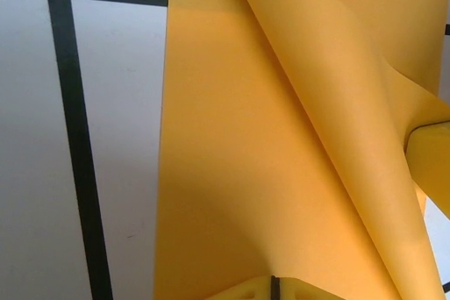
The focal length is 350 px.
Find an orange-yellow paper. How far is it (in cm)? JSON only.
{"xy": [294, 104], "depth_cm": 9.5}
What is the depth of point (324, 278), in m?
0.10
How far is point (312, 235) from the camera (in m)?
0.10
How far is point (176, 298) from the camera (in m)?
0.08
